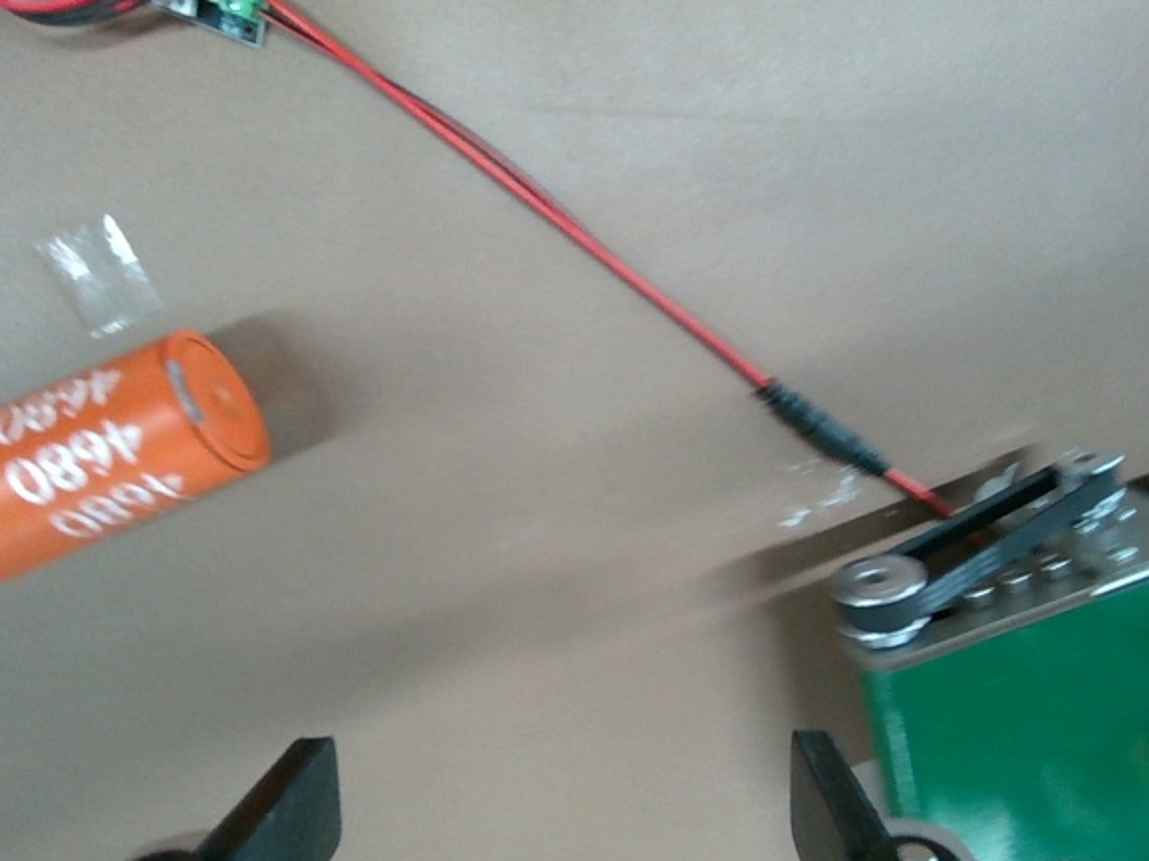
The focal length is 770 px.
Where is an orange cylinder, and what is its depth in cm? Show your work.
Pixel: (141, 433)
Endpoints: (69, 377), (132, 527)
Size in the image = sqrt((132 - 69)^2 + (527 - 377)^2) = 163 px
Real size ≈ 4.5 cm
Distance from the camera = focal length * real size / size in the image = 770 * 4.5 / 163 = 21.3 cm
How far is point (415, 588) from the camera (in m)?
0.276
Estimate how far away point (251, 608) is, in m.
0.266
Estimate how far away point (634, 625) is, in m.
0.297
